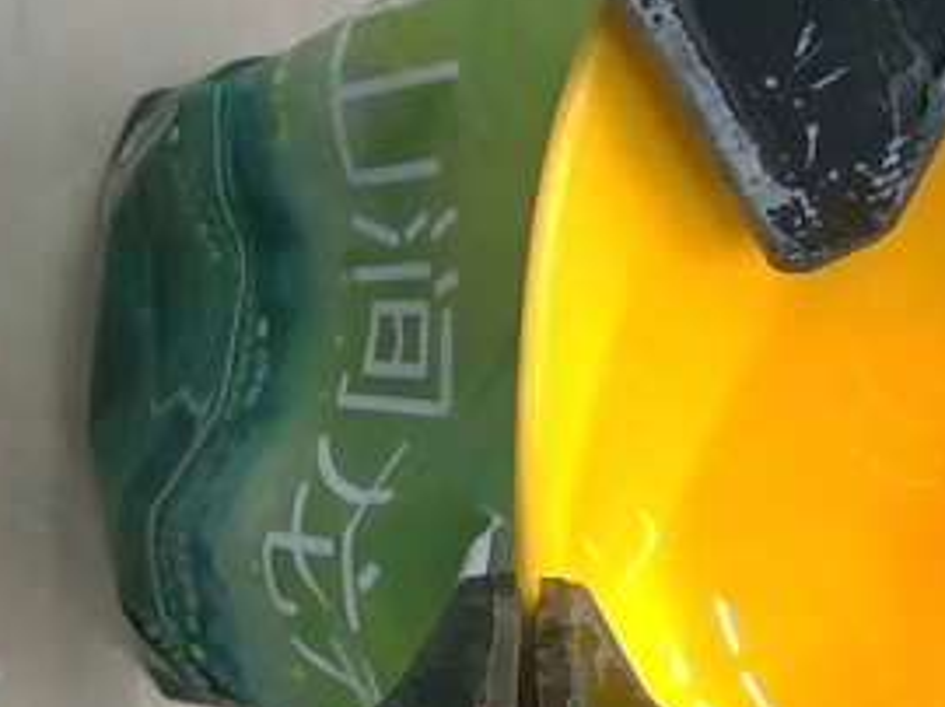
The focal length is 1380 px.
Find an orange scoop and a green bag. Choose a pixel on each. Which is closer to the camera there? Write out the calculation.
Orange scoop: at (838, 488), depth ≈ 15.1 cm
Green bag: at (316, 208), depth ≈ 31.5 cm
Depths: 15.1 < 31.5
Answer: orange scoop
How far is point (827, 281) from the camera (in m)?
0.141
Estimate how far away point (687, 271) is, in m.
0.137
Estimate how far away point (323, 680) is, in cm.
29.7
